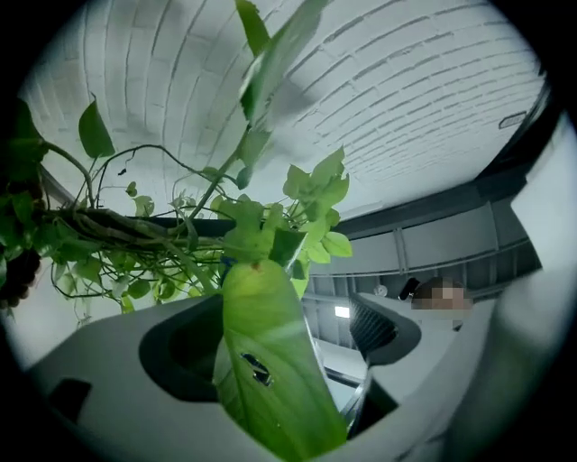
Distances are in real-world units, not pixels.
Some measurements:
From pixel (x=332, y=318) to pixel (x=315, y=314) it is 45.4 centimetres.
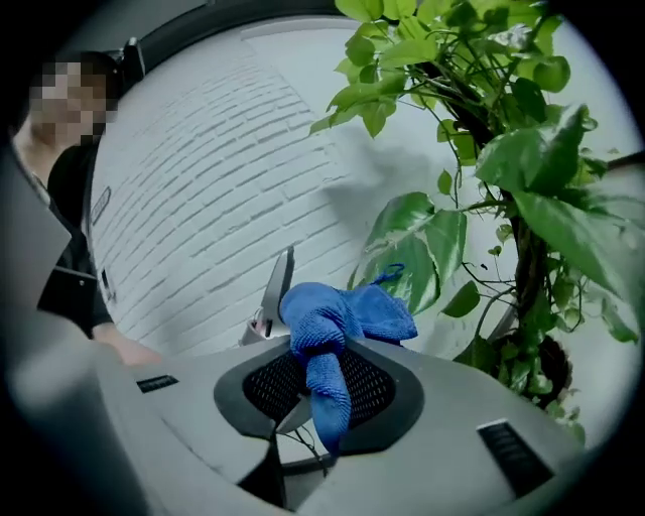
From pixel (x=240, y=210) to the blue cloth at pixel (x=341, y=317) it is 50.6 centimetres.
